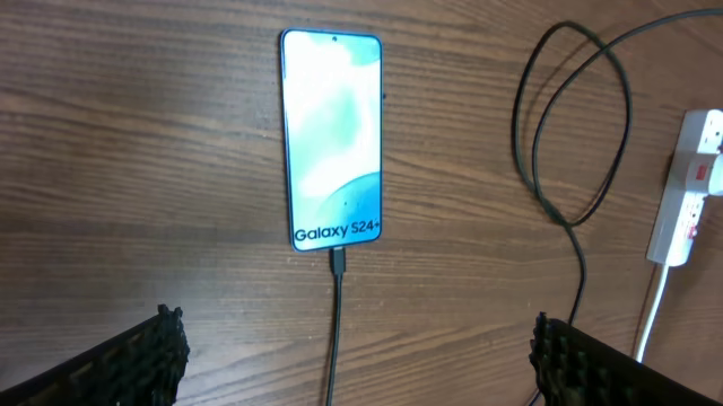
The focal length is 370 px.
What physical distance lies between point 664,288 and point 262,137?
0.619 meters

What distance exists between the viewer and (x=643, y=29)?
1.249ft

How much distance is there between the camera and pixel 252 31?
0.241 metres

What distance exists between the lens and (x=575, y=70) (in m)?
0.338

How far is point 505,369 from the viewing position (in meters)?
0.422

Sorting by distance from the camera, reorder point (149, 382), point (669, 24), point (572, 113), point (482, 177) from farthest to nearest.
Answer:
point (669, 24)
point (572, 113)
point (482, 177)
point (149, 382)

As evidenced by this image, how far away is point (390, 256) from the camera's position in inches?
12.69

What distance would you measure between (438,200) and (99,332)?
27.3 cm

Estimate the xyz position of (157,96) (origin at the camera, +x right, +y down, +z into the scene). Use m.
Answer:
(-0.127, -0.067, 0.226)

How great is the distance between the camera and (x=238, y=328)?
0.910 ft

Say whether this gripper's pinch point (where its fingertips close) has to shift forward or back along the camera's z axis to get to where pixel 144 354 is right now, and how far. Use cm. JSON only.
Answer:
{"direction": "back", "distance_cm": 1.7}

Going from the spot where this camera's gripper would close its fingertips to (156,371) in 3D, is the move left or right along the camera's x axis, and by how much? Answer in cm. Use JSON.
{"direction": "left", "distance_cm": 4.6}

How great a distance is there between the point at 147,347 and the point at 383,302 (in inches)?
10.43

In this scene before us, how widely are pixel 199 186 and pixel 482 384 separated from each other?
0.365m

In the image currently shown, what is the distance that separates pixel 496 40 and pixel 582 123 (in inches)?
5.88

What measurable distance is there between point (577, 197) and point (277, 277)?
13.49 inches

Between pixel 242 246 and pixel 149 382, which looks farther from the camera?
pixel 242 246

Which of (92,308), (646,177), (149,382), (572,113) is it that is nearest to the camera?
(149,382)

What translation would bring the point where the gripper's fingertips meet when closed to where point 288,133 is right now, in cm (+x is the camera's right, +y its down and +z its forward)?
(-5.1, -8.3, 16.1)

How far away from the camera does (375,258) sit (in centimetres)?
31.6

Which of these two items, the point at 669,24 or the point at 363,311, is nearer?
the point at 363,311

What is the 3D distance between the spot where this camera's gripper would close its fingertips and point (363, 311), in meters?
0.235

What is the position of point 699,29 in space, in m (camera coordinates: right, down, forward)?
(0.415, -0.215, 0.449)

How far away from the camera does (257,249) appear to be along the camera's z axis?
27.1 centimetres

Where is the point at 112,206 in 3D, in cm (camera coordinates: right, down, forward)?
(-15.6, 0.2, 22.7)

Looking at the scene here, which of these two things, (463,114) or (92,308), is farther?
(463,114)

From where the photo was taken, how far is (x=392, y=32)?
282 mm
